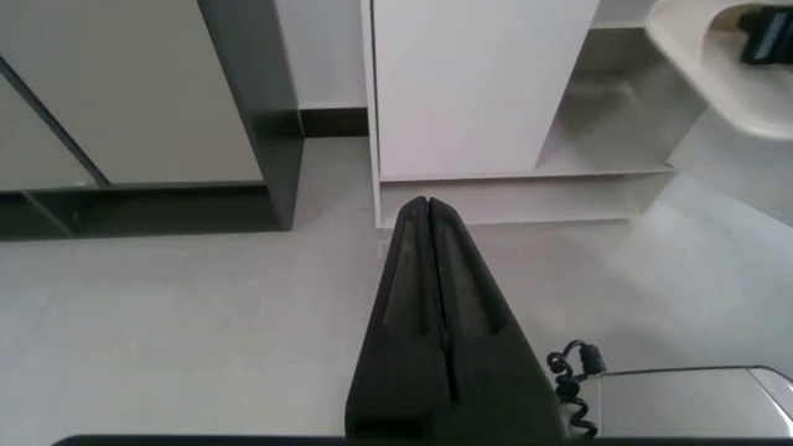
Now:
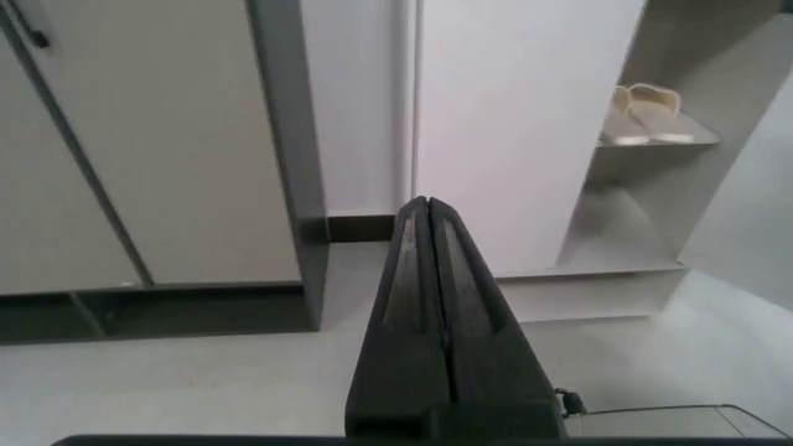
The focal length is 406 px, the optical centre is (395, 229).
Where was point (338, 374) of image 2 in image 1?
[310, 273]
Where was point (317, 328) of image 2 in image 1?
[290, 228]
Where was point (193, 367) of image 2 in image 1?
[166, 266]
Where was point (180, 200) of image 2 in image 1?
[113, 92]
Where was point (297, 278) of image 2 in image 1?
[260, 178]
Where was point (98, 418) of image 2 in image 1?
[77, 313]
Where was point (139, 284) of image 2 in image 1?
[93, 183]
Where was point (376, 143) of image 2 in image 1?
[346, 22]
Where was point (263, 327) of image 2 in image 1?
[233, 227]
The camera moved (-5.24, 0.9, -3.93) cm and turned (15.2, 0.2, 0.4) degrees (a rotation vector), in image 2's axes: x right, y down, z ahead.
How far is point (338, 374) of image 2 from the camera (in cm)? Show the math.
In image 1: (310, 273)
Lens distortion: small
Without the rotation = (310, 273) rotated by (-15.2, -0.2, -0.4) degrees = (303, 389)
Disparity in x = 303 - 338 = -35 px
Pixels from centre = 303 - 395 = -92 px
Depth = (focal length × move right - pixels from centre × move ahead) / disparity = (406 × (-5.24) - (-92) × (-3.93)) / (-35) = (-2127.44 - 361.56) / (-35) = -2489 / (-35) = 71.1 cm
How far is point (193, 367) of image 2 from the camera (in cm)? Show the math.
In image 1: (166, 266)
Lens distortion: small
Without the rotation = (166, 266) rotated by (-15.2, -0.2, -0.4) degrees = (150, 382)
Disparity in x = 150 - 193 = -43 px
Pixels from centre = 150 - 395 = -245 px
Depth = (focal length × move right - pixels from centre × move ahead) / disparity = (406 × (-5.24) - (-245) × (-3.93)) / (-43) = (-2127.44 - 962.85) / (-43) = -3090.29 / (-43) = 71.9 cm
